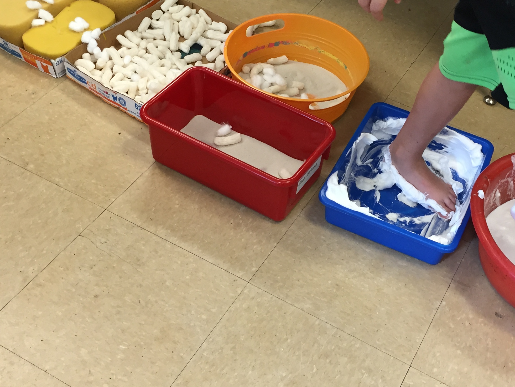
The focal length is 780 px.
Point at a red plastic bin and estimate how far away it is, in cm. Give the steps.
Location: (246, 122)
Endpoints: (147, 104), (318, 174)
Size in the image = sqrt((318 - 147)^2 + (174 - 104)^2) = 185 px
True size: about 32.4 cm
Depth = focal length * true size / size in the image = 780 * 32.4 / 185 = 136.6 cm
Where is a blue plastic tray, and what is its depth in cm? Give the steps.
Location: (386, 228)
Endpoints: (359, 127), (422, 261)
Size in the image = sqrt((422 - 359)^2 + (261 - 127)^2) = 148 px
True size: about 24.6 cm
Depth = focal length * true size / size in the image = 780 * 24.6 / 148 = 129.6 cm
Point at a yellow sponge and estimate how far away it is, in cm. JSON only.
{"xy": [17, 11], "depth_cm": 152.7}
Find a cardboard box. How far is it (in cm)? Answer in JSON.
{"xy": [33, 59], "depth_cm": 150.3}
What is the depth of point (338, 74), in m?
1.60
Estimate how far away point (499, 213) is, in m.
1.31
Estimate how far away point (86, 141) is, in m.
1.42
